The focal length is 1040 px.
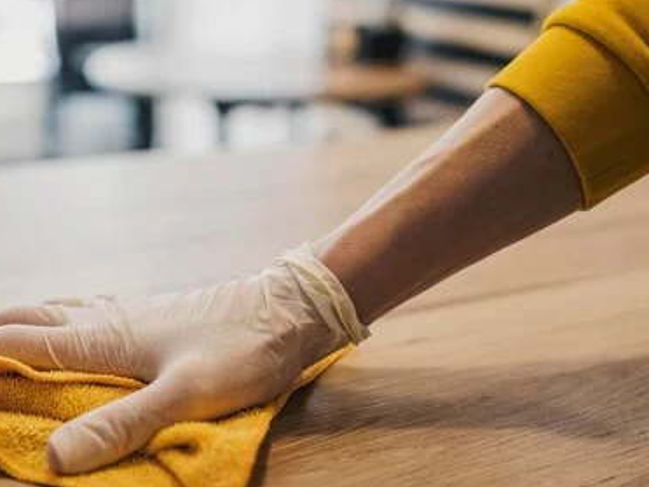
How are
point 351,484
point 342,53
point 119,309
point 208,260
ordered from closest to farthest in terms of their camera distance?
point 351,484, point 119,309, point 208,260, point 342,53

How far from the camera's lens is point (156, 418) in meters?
0.62

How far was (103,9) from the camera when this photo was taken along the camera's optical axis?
4.22 metres

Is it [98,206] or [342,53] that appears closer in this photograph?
[98,206]

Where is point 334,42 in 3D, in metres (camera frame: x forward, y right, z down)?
(3.97, 0.03, -0.76)

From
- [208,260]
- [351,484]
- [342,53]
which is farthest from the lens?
[342,53]

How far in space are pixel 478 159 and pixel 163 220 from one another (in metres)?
0.48

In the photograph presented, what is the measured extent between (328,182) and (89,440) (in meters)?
0.73

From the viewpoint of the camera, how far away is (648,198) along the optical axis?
1.26 metres

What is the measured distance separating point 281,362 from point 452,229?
149 mm

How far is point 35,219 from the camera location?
1100 mm

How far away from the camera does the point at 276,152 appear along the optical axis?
1.43 m

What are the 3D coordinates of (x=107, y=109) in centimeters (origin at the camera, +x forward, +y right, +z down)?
(403, -85, -53)

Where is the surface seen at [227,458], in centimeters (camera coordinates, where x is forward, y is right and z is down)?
(59, -6, 12)

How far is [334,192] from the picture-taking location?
4.06 feet

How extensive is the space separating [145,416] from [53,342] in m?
0.11

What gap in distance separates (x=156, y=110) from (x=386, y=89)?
3.51 feet

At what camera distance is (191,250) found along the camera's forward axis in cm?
100

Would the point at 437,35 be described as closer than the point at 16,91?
Yes

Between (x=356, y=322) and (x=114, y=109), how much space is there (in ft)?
11.4

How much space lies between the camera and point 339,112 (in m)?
4.07

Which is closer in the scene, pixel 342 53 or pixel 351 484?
pixel 351 484

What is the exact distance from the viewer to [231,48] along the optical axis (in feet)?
17.1
